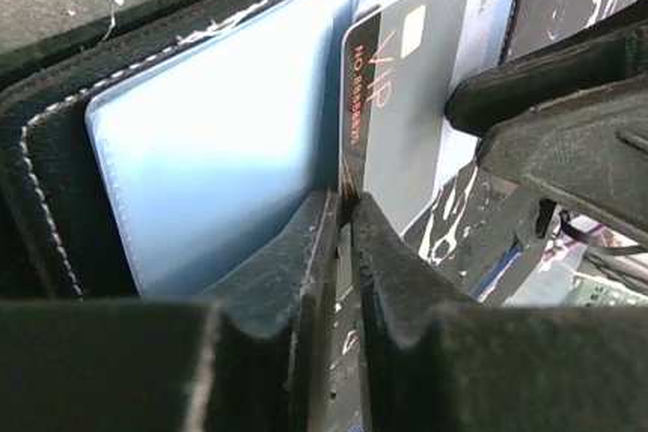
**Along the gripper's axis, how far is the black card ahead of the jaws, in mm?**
approximately 22 mm

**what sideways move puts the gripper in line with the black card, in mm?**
right by 14 mm

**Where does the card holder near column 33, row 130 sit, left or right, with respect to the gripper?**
left

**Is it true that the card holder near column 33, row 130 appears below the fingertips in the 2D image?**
no

